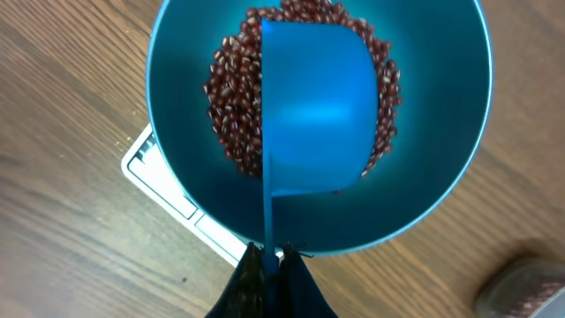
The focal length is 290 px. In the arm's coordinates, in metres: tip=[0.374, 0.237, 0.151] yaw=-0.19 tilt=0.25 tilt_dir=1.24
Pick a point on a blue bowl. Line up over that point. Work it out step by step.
Blue bowl: pixel (436, 32)
Where the gripper would land: (274, 164)
Error right in the image ~ 0.085 m
Error up in the image ~ 0.091 m
Image right, in the arm's axes = (cos(yaw), sin(yaw)) = (cos(-0.19), sin(-0.19)) = (0.982, -0.189)
Image up, in the arm's axes = (-sin(yaw), cos(yaw)) = (0.189, 0.982)
Move = error right * image right + error up * image up = 0.085 * (0.982, -0.189) + 0.091 * (0.189, 0.982) = (0.101, 0.073) m
Goal = tip + move = (0.374, 0.237) + (0.101, 0.073) = (0.475, 0.310) m
Distance to move = sqrt(0.101**2 + 0.073**2) = 0.125 m
Lined up already (within 0.02 m)? 0.125 >= 0.02, so no
